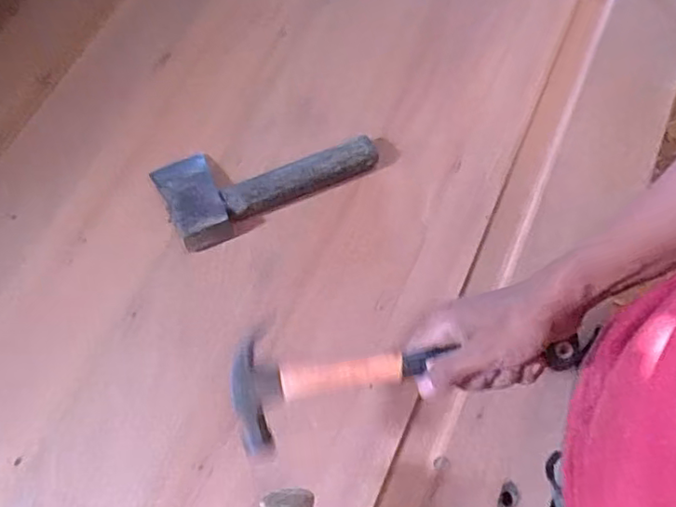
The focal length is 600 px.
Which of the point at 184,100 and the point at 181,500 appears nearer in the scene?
the point at 181,500

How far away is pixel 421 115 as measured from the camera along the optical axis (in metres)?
0.752

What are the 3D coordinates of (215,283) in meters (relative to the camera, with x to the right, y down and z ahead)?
(-0.133, 0.032, 0.650)

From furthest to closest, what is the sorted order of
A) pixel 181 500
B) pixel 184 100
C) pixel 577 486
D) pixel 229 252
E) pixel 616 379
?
pixel 184 100 > pixel 229 252 > pixel 181 500 > pixel 577 486 > pixel 616 379

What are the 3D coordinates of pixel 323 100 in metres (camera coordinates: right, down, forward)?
(-0.018, -0.192, 0.754)

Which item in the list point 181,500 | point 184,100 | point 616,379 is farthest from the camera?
point 184,100

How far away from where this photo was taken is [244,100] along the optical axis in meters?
0.749

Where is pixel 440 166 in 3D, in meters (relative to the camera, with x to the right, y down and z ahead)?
(0.121, -0.102, 0.718)

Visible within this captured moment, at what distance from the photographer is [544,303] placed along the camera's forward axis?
0.440 m

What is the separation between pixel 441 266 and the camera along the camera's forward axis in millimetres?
660

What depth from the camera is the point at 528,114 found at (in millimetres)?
750

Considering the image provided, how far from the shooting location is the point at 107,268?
0.673m

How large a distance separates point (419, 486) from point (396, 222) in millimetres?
274

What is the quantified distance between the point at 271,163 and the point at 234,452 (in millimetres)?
318

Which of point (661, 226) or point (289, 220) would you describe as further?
point (289, 220)

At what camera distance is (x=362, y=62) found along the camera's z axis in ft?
2.563

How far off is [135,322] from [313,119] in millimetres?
319

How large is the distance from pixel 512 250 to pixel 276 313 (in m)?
0.263

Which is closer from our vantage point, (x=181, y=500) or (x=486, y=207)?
(x=181, y=500)

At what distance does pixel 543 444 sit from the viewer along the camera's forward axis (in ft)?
1.874

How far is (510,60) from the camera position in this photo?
787 mm

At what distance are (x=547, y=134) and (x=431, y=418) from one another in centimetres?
37.1

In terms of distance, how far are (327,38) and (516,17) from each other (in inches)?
10.13
